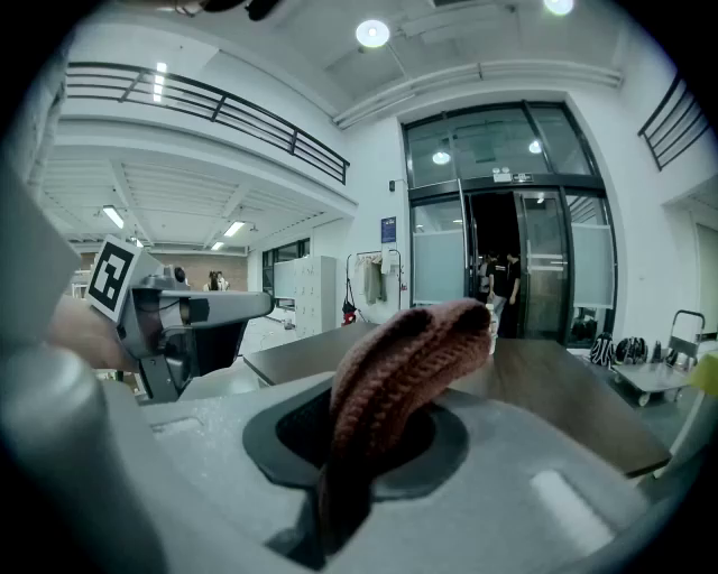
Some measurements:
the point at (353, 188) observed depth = 319cm
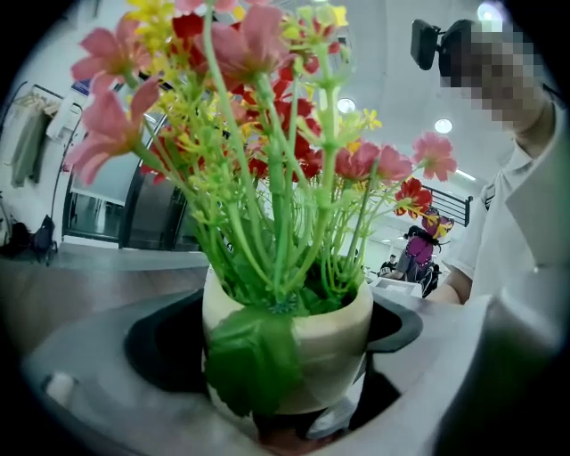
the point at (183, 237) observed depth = 217cm
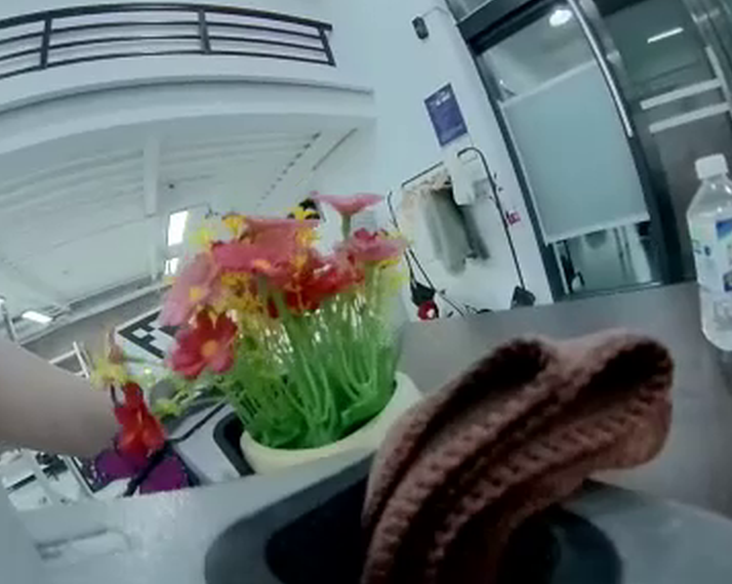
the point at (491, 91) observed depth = 217cm
